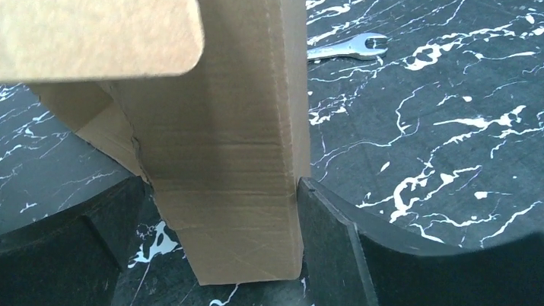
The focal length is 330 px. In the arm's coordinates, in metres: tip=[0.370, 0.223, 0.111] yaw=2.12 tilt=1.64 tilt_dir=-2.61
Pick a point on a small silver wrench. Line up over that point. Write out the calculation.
Small silver wrench: at (351, 49)
Spot straight below the gripper: (217, 183)
Error right in the image: about 0.114 m
Error up in the image: about 0.204 m
Image right, in the arm's axes = (cos(yaw), sin(yaw)) = (cos(2.12), sin(2.12)) = (-0.522, 0.853)
Image up, in the arm's axes = (-sin(yaw), cos(yaw)) = (-0.853, -0.522)
Move = error right * image right + error up * image up = 0.114 * (-0.522, 0.853) + 0.204 * (-0.853, -0.522) = (-0.234, -0.009) m
New position = tip + move = (0.370, 0.223) + (-0.234, -0.009) = (0.136, 0.214) m
Length of the move = sqrt((-0.234)^2 + (-0.009)^2) = 0.234 m
Lined up to begin with (within 0.02 m)? 0.234 >= 0.02, so no
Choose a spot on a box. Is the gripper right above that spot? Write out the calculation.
Box: at (152, 46)
Spot straight below the gripper: (217, 183)
Error right in the image: about 0.010 m (as if seen from straight overhead; perspective puts the point's pixel left of the landing spot)
Error up in the image: about -0.030 m (as if seen from straight overhead; perspective puts the point's pixel above the landing spot)
Image right, in the arm's axes = (cos(yaw), sin(yaw)) = (cos(2.12), sin(2.12)) = (-0.522, 0.853)
Image up, in the arm's axes = (-sin(yaw), cos(yaw)) = (-0.853, -0.522)
Move = error right * image right + error up * image up = 0.010 * (-0.522, 0.853) + (-0.030) * (-0.853, -0.522) = (0.020, 0.024) m
New position = tip + move = (0.370, 0.223) + (0.020, 0.024) = (0.390, 0.247) m
Length of the move = sqrt(0.020^2 + 0.024^2) = 0.031 m
Lined up (within 0.02 m)? 0.031 >= 0.02, so no
